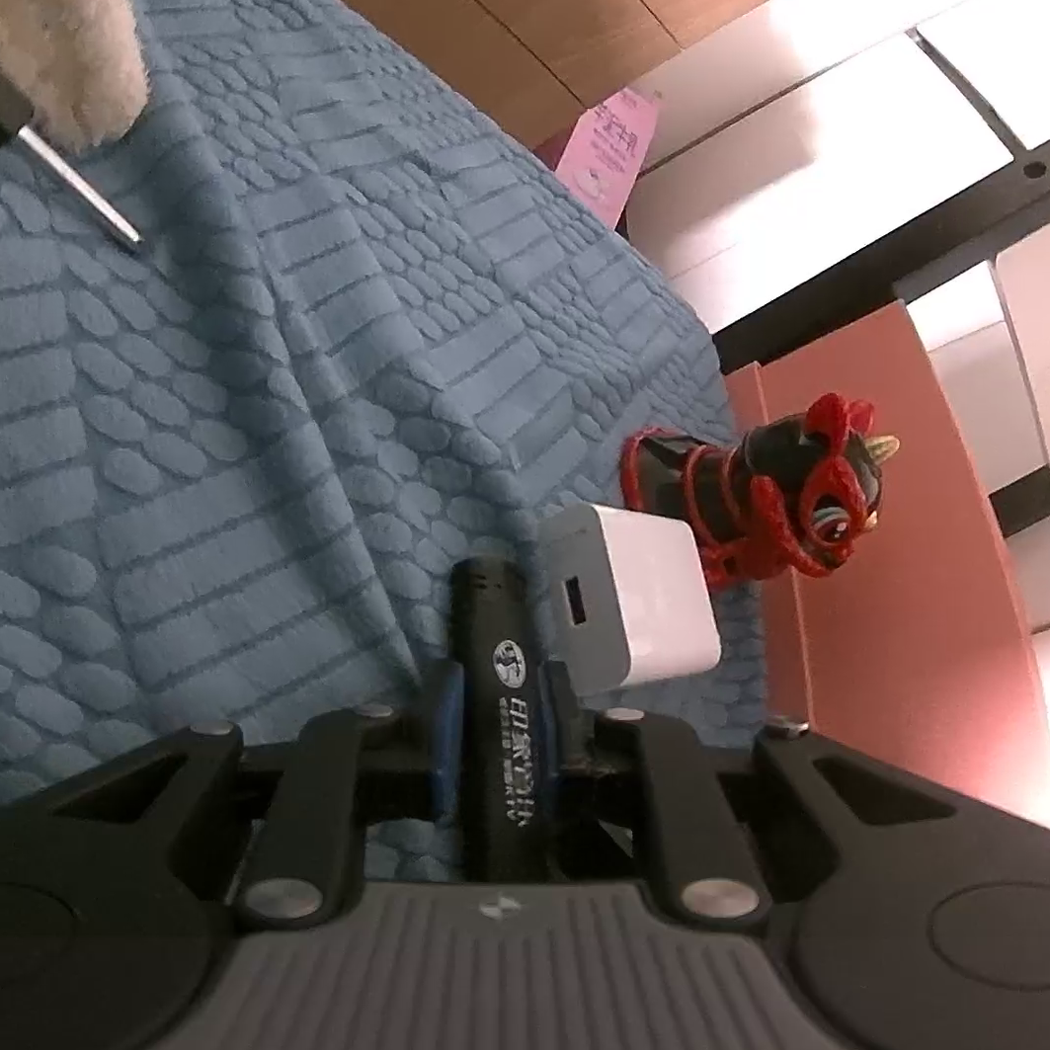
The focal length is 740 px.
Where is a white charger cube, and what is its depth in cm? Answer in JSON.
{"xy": [634, 604], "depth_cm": 19.7}
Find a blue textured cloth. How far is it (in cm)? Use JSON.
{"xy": [12, 480], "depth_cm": 11.3}
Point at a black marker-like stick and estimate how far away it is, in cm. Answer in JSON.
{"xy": [501, 687], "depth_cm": 15.7}
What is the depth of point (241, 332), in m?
0.155
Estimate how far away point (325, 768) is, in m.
0.084
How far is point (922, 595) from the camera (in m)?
0.253
